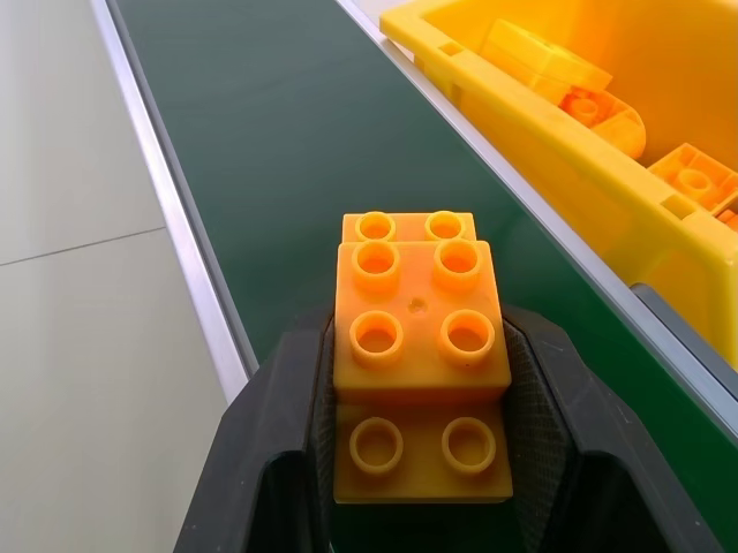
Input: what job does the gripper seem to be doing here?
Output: It seems to be moving toy building bricks between a green surface and a yellow bin.
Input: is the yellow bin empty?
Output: no, there are pieces in it
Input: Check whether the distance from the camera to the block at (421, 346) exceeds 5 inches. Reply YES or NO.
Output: NO
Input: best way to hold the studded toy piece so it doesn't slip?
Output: grip its flat sides evenly
